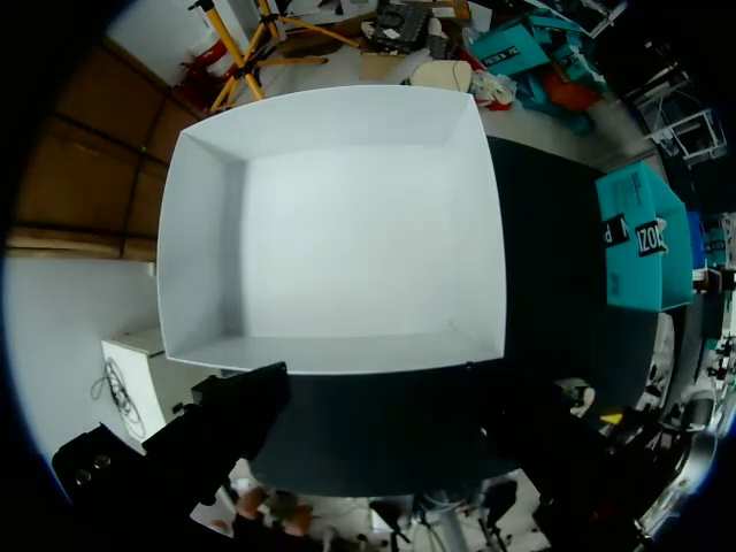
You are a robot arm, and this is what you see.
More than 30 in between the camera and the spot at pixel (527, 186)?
No.

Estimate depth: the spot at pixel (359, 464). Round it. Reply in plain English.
The image puts the spot at pixel (359, 464) at a depth of 14 in.

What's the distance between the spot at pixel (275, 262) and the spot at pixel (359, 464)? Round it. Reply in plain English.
Between the spot at pixel (275, 262) and the spot at pixel (359, 464), the distance is 15 in.

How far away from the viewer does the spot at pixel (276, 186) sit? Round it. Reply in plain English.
In camera coordinates, the spot at pixel (276, 186) has a depth of 13 in.

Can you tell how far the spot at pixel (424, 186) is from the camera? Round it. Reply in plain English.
The estimated depth of the spot at pixel (424, 186) from the camera is 13 in.

